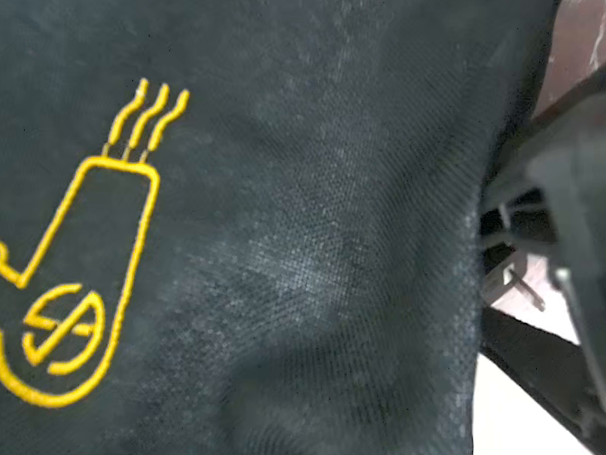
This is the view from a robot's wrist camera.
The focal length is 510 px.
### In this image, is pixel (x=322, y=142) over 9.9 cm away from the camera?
Yes.

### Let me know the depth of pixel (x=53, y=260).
16 cm.

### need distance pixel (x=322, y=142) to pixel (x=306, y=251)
3 cm.

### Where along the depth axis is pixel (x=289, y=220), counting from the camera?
13 cm.

